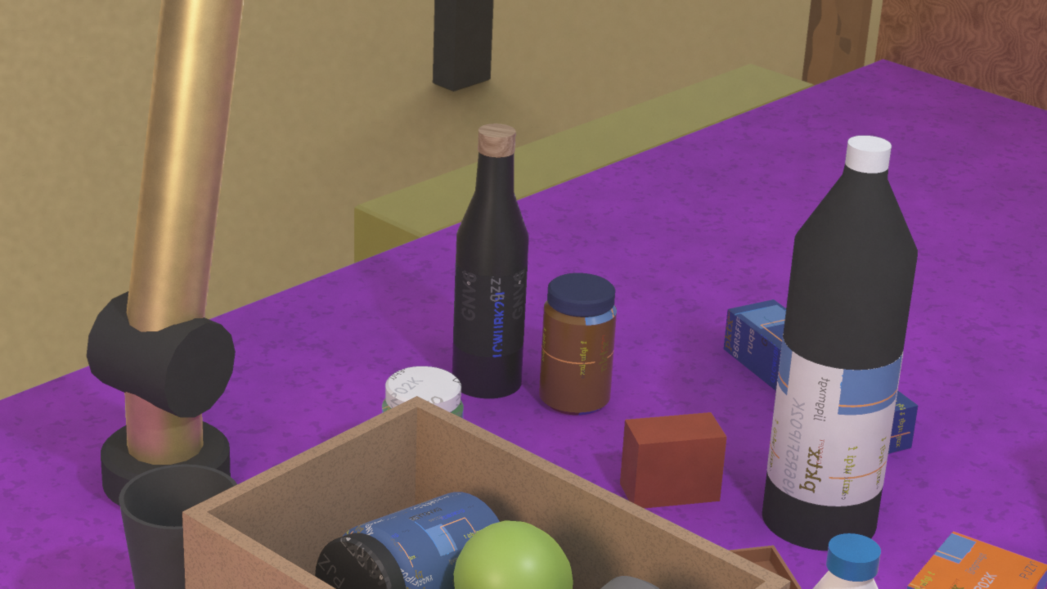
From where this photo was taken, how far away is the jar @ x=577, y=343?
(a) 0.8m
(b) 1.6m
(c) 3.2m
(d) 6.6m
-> b
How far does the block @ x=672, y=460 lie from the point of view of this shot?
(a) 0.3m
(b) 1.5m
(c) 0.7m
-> b
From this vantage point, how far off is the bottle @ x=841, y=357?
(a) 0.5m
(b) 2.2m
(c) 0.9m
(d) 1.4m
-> d
